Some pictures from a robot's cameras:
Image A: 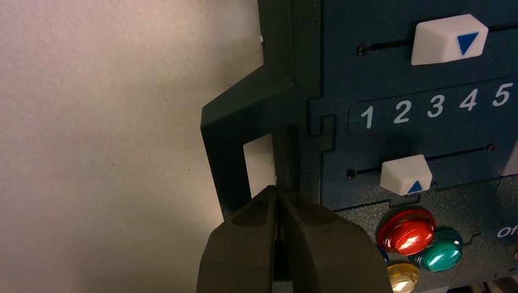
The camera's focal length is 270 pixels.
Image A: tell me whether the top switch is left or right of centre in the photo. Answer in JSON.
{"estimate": "right"}
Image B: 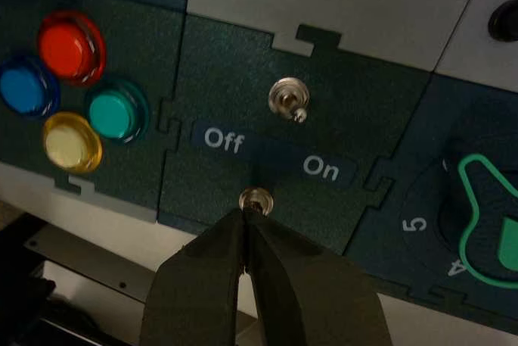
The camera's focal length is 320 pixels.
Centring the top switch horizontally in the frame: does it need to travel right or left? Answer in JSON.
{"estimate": "right"}
